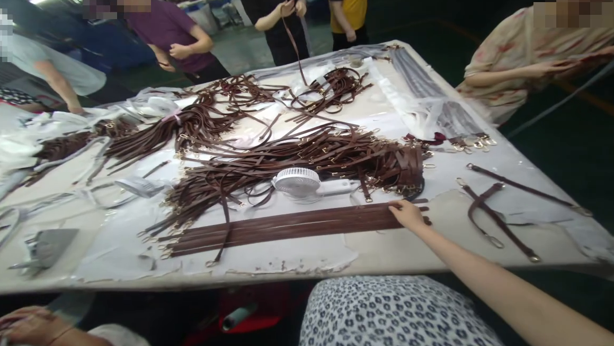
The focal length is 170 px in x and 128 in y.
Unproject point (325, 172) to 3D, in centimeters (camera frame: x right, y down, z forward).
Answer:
(8.4, -0.1, 71.7)

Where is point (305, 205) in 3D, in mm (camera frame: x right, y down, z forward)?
(-1, 185, 726)

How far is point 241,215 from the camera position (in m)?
0.77

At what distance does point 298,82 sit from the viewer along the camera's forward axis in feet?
3.78

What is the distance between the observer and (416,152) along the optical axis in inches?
27.05

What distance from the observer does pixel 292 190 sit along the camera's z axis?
25.92 inches

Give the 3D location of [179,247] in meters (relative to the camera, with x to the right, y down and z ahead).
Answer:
(-0.544, 0.425, 0.765)

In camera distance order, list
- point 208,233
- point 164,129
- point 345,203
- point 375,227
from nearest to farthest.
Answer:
point 375,227, point 345,203, point 208,233, point 164,129

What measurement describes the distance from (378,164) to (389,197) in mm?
178

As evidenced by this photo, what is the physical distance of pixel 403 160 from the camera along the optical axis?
0.65 metres

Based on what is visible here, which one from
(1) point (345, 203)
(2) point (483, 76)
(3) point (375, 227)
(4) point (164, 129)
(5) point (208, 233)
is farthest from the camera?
(4) point (164, 129)

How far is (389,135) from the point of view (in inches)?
31.96

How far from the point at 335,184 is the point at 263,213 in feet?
1.17

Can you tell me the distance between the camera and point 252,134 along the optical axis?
1044mm

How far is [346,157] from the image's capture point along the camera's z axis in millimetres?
724

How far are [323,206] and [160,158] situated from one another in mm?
1201

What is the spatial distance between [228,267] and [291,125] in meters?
0.96

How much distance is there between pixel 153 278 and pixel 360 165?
3.430 feet

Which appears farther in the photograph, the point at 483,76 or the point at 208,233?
the point at 483,76

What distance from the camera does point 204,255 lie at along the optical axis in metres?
0.71

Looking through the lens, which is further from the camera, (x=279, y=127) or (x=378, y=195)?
(x=279, y=127)

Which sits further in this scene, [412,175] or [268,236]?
[268,236]

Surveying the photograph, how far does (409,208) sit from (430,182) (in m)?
0.26
